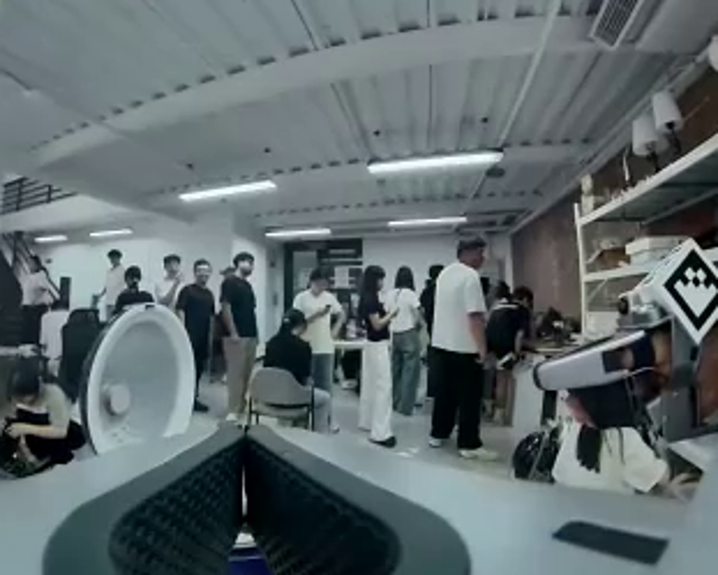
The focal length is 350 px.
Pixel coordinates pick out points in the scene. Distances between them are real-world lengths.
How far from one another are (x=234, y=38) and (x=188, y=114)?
76.4cm

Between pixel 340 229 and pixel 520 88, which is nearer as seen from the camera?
pixel 520 88

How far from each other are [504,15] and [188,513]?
2653 millimetres

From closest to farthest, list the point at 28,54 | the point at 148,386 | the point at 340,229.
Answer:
1. the point at 148,386
2. the point at 28,54
3. the point at 340,229

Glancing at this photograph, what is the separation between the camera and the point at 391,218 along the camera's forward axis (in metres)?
4.87

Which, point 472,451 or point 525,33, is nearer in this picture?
point 525,33

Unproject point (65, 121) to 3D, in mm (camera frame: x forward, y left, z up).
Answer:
(2177, 2565, 1536)

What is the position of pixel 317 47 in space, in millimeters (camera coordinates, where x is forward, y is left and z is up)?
(2015, 181, 1579)

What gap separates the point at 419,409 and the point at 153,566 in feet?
14.01

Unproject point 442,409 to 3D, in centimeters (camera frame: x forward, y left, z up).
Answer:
(291.4, -69.9, -98.4)

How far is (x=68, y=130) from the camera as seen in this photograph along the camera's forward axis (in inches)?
92.13

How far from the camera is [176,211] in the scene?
12.658 ft

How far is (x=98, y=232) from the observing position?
3.41 m

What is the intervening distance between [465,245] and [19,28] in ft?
11.34

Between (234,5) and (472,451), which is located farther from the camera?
(472,451)

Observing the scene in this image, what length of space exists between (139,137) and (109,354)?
10.678 ft

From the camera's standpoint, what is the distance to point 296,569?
8.8 centimetres

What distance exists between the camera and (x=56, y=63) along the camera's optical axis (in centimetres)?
148.4

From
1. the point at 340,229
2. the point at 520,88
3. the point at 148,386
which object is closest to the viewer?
the point at 148,386

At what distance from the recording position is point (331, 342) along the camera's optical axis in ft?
10.89

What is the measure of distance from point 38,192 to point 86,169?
81.2 centimetres

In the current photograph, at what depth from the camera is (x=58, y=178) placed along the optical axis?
9.241 feet

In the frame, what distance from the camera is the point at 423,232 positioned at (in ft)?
16.72
